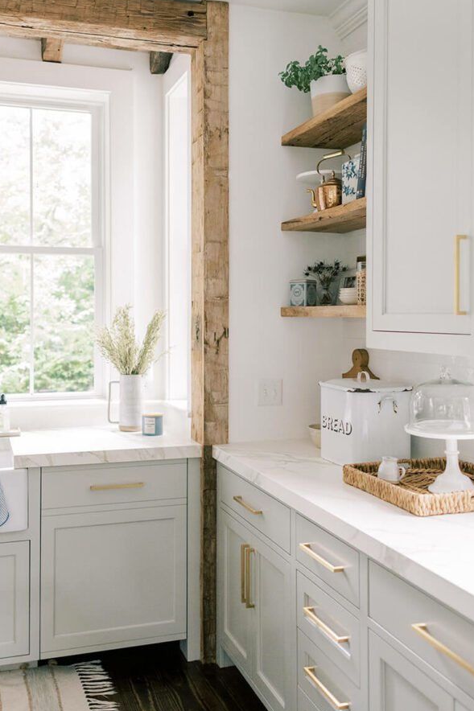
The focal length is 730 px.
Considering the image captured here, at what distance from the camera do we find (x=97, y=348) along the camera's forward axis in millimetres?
3538

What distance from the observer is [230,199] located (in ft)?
9.30

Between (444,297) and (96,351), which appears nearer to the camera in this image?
(444,297)

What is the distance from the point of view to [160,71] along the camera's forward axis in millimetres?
3489

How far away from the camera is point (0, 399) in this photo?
10.3 feet

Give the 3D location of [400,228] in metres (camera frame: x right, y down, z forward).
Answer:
(0.45, -0.35, 1.98)

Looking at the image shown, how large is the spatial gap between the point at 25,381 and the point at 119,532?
1047mm

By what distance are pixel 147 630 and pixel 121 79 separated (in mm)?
2476

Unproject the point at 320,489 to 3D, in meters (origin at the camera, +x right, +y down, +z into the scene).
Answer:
(0.24, 0.39, 2.12)

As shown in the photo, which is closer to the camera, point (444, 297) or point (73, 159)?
point (444, 297)

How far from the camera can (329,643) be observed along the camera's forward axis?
1.92 m

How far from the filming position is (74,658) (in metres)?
2.93

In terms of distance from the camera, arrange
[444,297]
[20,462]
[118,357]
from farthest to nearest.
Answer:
[118,357], [20,462], [444,297]

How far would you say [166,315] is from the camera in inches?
143

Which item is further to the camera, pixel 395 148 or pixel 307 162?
pixel 307 162

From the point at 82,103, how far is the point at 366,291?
6.58ft

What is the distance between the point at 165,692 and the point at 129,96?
2.62 m

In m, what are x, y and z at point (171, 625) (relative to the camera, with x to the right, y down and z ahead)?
(-0.26, 1.04, 2.85)

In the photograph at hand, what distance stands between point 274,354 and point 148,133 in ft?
4.53

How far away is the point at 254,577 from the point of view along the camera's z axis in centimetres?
248

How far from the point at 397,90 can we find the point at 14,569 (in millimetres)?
2072

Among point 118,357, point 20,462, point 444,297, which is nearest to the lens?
point 444,297

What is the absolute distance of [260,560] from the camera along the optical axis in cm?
243
